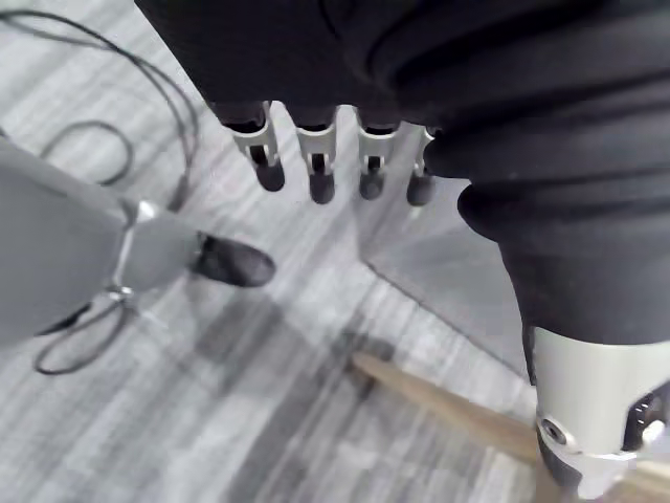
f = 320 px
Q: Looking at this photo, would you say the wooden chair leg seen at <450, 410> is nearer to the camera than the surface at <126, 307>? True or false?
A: true
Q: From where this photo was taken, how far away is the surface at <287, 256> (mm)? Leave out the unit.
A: 550
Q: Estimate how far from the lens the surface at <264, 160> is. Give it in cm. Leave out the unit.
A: 15.9
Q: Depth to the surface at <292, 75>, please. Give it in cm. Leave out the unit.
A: 8.4
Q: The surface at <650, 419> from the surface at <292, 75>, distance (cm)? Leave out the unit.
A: 13.0
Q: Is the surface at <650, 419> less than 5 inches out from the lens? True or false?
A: true
